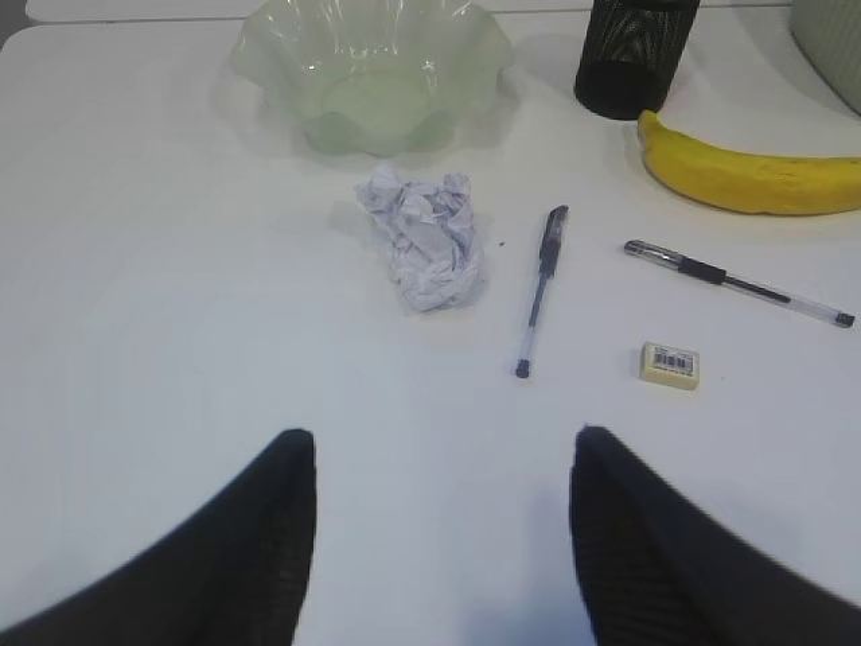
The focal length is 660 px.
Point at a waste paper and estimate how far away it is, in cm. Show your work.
Location: (424, 236)
Opposite edges: (411, 180), (439, 310)
Apparent size = √((439 − 411)² + (310 − 180)²) = 133 px
True size ≈ 8.7 cm
Depth = focal length × true size / apparent size = 660 × 8.7 / 133 = 43.2 cm
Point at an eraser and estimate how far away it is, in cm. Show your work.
Location: (670, 364)
Opposite edges: (666, 385), (674, 348)
Apparent size = √((674 − 666)² + (385 − 348)²) = 38 px
True size ≈ 2.3 cm
Depth = focal length × true size / apparent size = 660 × 2.3 / 38 = 39.9 cm
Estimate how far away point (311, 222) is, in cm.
47.7
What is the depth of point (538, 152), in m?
0.535
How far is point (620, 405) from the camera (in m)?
0.392
